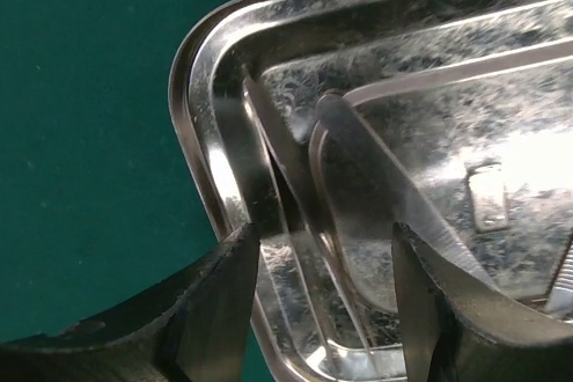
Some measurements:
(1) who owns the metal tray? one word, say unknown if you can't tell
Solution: Unknown
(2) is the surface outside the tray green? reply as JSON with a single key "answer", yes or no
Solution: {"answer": "yes"}
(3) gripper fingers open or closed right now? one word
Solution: Open
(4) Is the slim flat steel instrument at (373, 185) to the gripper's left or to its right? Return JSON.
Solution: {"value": "right"}
